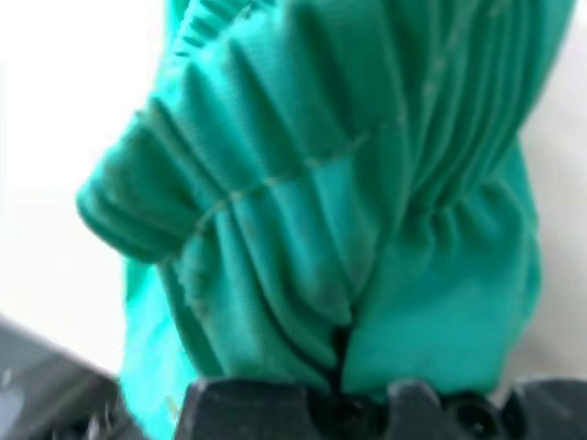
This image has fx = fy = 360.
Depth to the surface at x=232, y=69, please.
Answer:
Around 7.4 centimetres
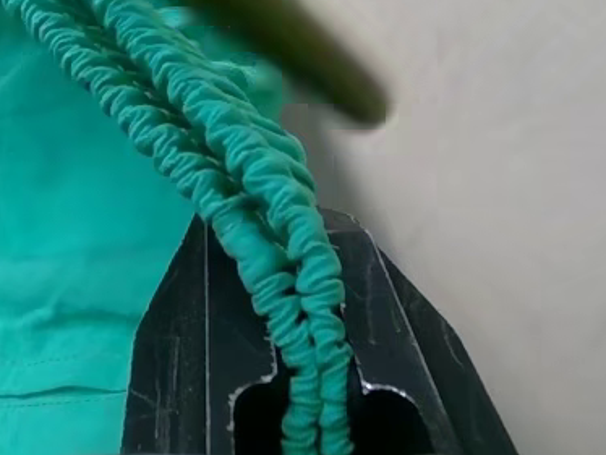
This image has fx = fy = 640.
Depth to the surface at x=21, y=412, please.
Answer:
Around 12.1 centimetres
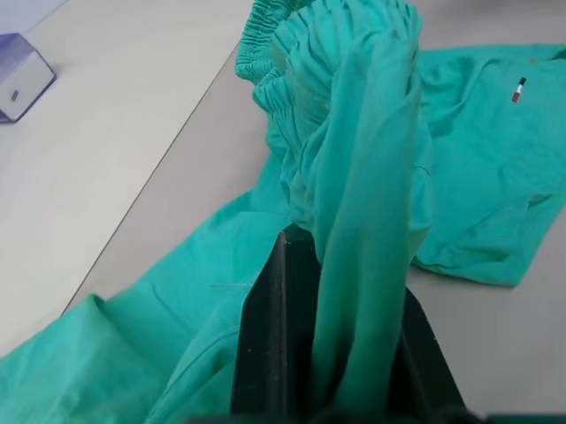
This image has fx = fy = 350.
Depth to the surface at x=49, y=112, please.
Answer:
Around 39.0 centimetres
